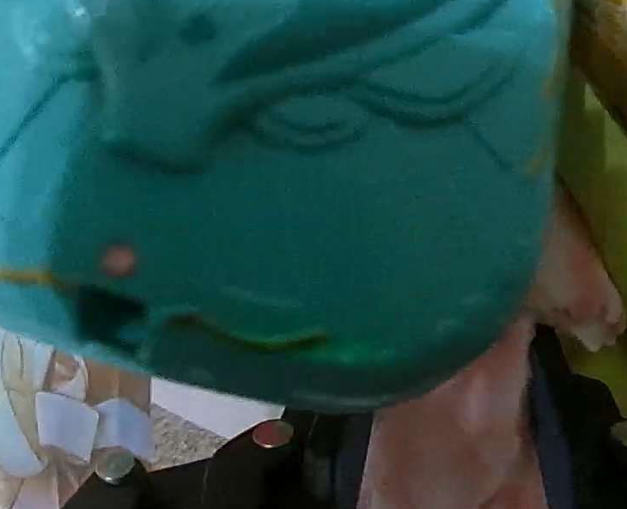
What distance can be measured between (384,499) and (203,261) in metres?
0.088

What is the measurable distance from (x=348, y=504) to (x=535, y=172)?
0.060m

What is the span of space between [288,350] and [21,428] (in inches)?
4.13

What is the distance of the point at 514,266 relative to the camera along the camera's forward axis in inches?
1.88

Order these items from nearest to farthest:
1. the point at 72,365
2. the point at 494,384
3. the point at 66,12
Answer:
the point at 66,12 < the point at 494,384 < the point at 72,365

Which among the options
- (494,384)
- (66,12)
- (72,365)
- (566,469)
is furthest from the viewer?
(72,365)

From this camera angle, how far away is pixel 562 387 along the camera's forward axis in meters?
0.086

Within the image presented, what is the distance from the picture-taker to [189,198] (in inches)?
1.59

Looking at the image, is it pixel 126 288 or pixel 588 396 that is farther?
pixel 588 396

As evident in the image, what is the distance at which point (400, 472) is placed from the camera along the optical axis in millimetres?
104

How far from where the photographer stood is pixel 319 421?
88 millimetres

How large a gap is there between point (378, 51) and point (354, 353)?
0.085 ft

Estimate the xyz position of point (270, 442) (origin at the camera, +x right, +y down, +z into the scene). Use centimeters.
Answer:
(-0.8, 3.1, 8.4)

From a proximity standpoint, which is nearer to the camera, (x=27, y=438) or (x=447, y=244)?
(x=447, y=244)

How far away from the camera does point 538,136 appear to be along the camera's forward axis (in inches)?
1.90

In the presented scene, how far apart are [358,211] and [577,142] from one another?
0.070 m

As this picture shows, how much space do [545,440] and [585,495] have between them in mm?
22

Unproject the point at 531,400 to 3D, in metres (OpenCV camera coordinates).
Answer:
(0.041, 0.030, 0.095)

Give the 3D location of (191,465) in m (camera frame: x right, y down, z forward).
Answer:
(-0.023, 0.036, 0.086)

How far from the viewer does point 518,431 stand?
0.313 ft

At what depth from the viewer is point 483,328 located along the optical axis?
0.048 m

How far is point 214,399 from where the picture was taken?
0.402 ft

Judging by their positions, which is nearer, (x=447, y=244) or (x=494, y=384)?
(x=447, y=244)
